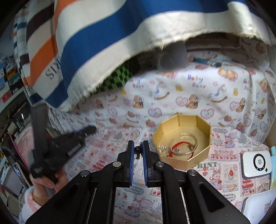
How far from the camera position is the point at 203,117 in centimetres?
22.2

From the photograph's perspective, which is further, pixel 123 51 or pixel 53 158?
pixel 123 51

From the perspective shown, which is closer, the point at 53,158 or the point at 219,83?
the point at 53,158

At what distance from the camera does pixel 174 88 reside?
0.21m

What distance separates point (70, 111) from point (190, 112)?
468mm

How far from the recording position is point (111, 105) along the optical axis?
304 mm

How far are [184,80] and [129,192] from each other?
0.24 meters

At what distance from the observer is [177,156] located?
197 mm

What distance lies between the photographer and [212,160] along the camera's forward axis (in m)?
0.15

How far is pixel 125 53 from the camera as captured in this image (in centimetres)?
18.7

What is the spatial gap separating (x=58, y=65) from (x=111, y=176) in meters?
0.35

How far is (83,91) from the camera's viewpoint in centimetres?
18.8

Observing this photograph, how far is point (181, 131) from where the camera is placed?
0.25 metres

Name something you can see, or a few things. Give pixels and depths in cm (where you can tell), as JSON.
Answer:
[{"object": "red cord bracelet", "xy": [179, 144]}, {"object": "gold octagonal box", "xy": [198, 121], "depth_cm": 22.1}]

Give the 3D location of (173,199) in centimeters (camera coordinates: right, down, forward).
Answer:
(1.9, 4.7, 4.3)

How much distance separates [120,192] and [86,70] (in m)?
0.24

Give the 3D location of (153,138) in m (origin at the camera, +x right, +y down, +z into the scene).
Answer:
(0.031, 0.047, 0.216)

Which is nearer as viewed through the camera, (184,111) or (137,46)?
(137,46)
